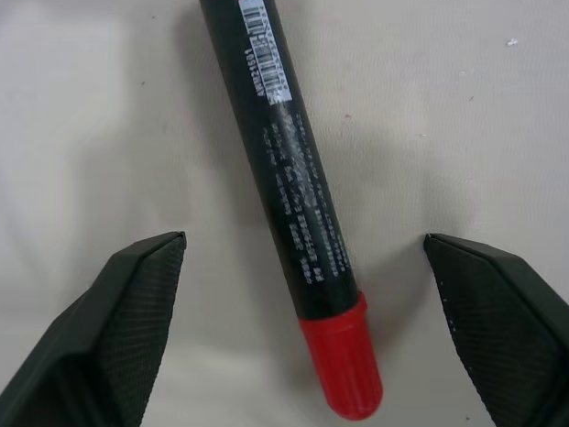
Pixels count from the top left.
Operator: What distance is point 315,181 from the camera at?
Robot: 0.089 m
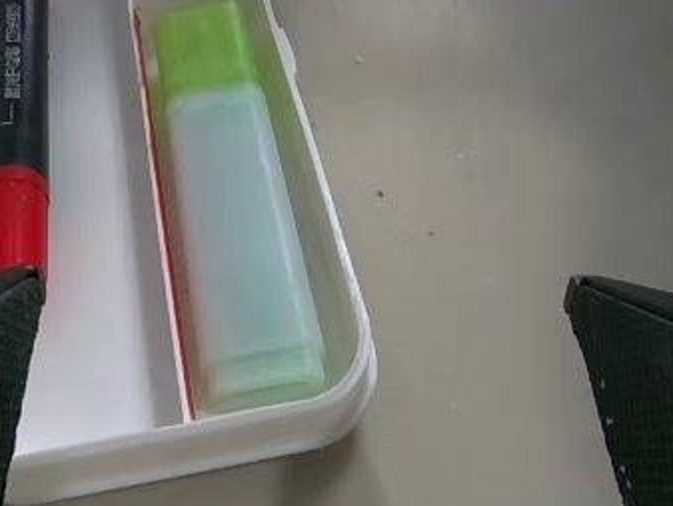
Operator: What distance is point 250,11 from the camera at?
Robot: 0.215 m
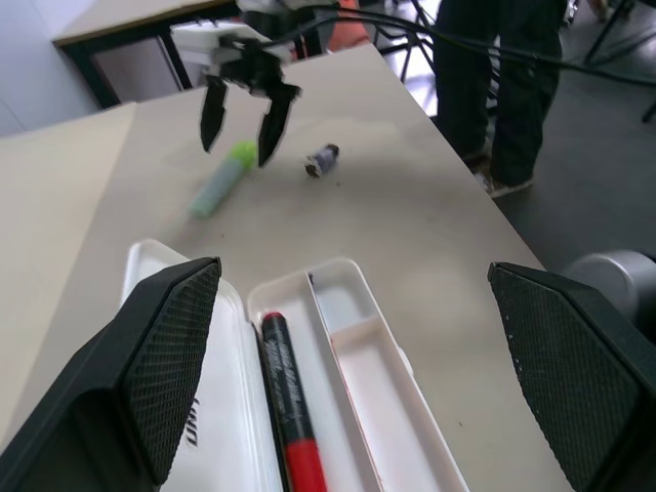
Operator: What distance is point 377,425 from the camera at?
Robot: 0.217 m
